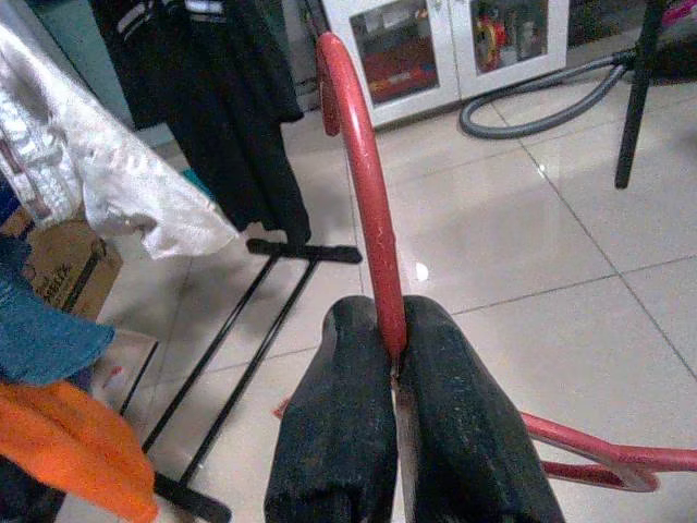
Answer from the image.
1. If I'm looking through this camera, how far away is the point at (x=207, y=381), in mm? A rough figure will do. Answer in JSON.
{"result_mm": 1010}
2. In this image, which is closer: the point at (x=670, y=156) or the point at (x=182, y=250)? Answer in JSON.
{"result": "point at (x=182, y=250)"}
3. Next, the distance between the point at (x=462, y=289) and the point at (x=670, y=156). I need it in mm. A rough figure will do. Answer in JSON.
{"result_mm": 604}
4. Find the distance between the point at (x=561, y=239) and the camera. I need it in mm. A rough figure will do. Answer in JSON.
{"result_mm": 995}
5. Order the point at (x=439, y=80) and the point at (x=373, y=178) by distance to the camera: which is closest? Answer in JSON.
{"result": "point at (x=373, y=178)"}
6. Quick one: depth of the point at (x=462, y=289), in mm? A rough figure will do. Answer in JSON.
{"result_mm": 988}
